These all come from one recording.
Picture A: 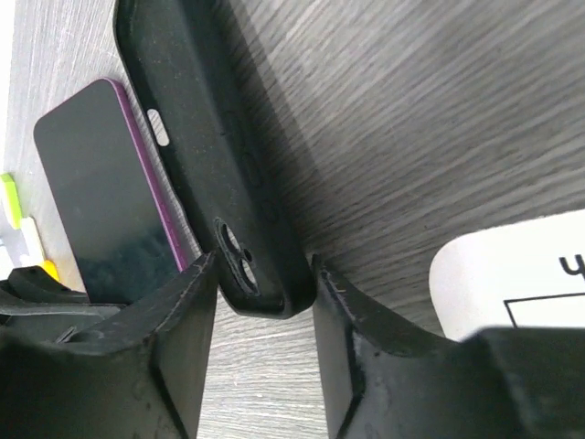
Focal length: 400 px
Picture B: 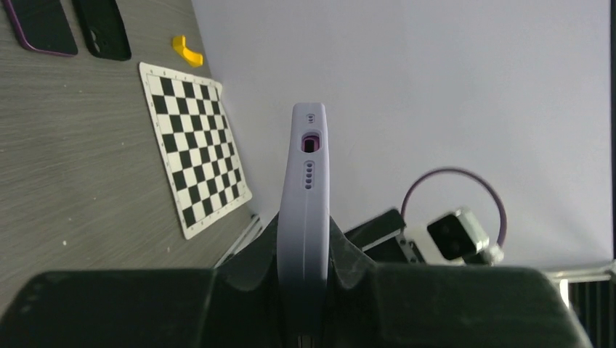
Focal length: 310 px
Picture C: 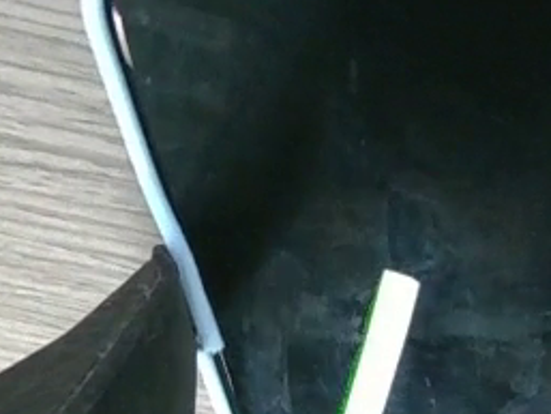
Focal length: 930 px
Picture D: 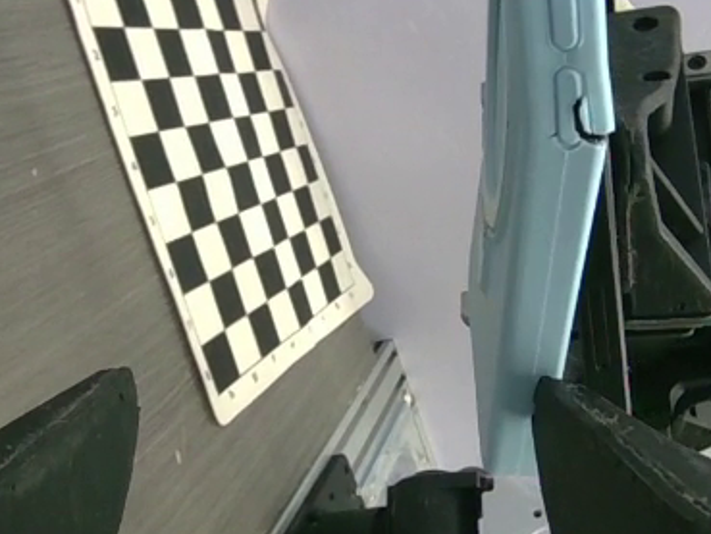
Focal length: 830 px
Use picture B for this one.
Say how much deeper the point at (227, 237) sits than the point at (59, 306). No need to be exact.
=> About 0.73 m.
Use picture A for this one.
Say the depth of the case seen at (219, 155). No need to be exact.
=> About 0.16 m.
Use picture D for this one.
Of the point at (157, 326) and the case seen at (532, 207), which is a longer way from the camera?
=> The point at (157, 326).
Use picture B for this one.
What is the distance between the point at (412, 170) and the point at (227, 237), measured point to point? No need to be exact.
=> About 0.51 m.
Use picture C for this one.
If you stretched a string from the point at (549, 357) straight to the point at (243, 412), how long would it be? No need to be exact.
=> About 0.07 m.
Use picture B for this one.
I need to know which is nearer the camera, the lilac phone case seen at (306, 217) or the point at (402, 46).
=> The lilac phone case seen at (306, 217).
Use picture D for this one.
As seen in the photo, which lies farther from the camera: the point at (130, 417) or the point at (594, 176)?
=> The point at (130, 417).
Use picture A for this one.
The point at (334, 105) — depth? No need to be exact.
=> About 0.13 m.
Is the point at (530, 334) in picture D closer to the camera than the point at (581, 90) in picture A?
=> No.
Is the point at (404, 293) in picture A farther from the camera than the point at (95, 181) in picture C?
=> No.
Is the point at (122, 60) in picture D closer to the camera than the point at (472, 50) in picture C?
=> No.
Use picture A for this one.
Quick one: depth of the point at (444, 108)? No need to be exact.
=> About 0.11 m.
